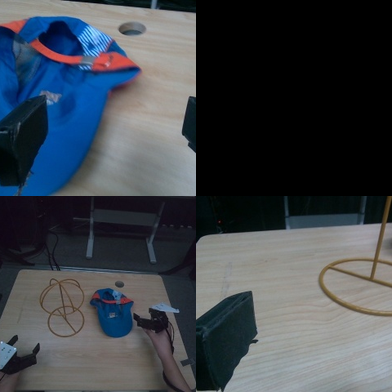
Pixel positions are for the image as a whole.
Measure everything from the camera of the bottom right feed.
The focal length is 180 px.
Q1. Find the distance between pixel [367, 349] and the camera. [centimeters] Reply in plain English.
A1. I'd say 15.9 cm.

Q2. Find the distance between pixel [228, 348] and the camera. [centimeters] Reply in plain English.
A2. I'd say 7.3 cm.

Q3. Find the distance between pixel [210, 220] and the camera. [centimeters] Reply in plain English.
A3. I'd say 122.6 cm.

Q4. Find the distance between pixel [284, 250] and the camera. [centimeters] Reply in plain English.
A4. I'd say 37.9 cm.

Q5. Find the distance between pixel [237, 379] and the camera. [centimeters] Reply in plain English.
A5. I'd say 14.9 cm.

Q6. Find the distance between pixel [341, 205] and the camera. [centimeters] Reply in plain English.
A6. I'd say 195.1 cm.

